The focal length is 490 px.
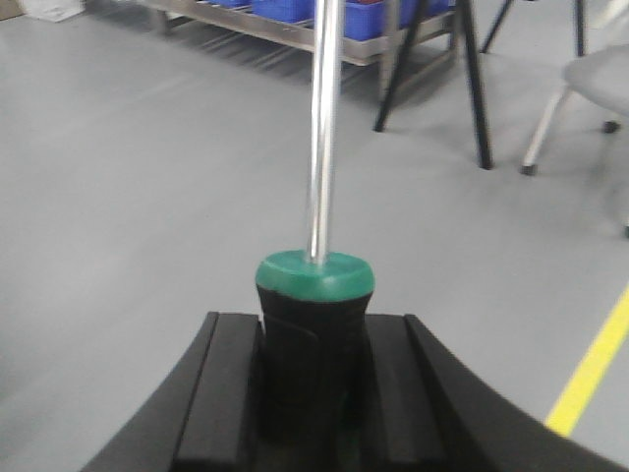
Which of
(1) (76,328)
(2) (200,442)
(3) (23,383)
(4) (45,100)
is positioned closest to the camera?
(2) (200,442)

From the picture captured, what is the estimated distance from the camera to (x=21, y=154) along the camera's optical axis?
241.7 cm

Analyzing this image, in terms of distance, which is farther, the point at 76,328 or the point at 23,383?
the point at 76,328

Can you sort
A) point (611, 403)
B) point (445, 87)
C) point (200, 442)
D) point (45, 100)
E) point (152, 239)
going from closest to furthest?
point (200, 442), point (611, 403), point (152, 239), point (445, 87), point (45, 100)

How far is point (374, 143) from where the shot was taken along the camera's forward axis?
2241 mm

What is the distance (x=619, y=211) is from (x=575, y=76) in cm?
51.5

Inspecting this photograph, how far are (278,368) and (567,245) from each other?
5.837 feet

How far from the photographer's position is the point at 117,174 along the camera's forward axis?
2.22 m

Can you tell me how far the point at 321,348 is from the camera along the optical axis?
0.327 feet

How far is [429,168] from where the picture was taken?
204.8cm

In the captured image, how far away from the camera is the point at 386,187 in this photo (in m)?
1.98

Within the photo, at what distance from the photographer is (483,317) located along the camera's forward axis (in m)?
1.47

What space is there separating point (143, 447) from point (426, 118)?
2415 mm

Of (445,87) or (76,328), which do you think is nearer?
(76,328)

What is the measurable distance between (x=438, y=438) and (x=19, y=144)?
2.89 meters

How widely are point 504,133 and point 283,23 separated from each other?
120.9cm

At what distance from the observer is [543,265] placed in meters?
1.60

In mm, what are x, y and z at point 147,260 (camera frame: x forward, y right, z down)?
(1782, -601, 147)

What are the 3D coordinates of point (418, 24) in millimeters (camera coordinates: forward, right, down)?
(1877, 403, -752)

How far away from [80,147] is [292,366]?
262.4 centimetres

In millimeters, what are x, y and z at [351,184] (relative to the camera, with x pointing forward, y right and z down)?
(2013, 159, -147)

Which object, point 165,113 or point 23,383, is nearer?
point 23,383

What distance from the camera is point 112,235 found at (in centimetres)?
190.2
